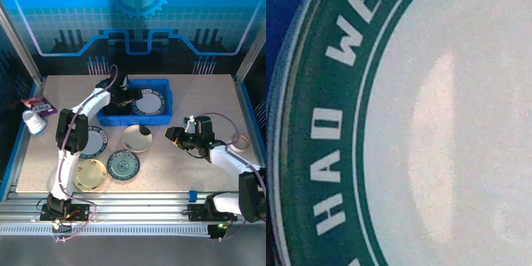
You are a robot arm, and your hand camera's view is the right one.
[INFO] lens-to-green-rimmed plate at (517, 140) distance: 18.2 cm
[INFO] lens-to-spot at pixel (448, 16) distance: 16.1 cm
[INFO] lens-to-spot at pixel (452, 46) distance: 16.3 cm
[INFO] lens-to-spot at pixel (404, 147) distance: 15.7 cm
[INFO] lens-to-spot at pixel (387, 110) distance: 15.3 cm
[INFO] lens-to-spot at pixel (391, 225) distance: 15.6 cm
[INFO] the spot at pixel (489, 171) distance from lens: 17.7 cm
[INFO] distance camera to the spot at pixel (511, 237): 18.2 cm
